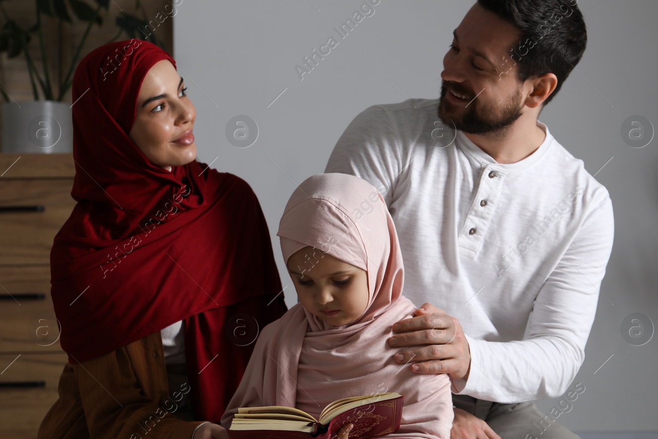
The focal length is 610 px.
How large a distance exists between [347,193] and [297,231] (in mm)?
140

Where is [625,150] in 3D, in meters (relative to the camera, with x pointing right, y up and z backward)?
(1.48, 0.35, -3.04)

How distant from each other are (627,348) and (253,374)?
2410mm

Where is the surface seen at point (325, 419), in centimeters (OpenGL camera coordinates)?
(-1, -35, -108)

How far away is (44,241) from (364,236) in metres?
1.88

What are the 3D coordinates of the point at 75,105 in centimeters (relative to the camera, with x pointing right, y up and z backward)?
(-66, 30, -162)

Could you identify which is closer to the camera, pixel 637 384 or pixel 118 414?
pixel 118 414

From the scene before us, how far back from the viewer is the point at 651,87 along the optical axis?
303 centimetres

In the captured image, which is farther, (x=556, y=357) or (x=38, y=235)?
(x=38, y=235)

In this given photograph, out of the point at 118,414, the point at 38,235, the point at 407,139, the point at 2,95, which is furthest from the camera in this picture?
the point at 2,95

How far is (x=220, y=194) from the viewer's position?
1669 millimetres

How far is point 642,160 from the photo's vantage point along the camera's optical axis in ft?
10.0

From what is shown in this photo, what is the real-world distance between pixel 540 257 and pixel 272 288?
737mm

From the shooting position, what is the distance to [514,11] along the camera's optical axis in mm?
1629

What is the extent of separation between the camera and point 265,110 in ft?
9.27

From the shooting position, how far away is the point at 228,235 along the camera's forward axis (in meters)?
1.62

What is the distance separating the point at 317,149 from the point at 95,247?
1500mm

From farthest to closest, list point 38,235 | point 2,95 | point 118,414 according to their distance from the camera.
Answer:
point 2,95, point 38,235, point 118,414

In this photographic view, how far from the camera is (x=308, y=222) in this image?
1.28m

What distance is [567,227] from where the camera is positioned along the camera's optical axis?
1678mm

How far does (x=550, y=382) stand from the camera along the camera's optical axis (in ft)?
5.11

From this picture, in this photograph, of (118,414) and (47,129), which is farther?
(47,129)

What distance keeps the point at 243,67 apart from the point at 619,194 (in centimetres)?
195
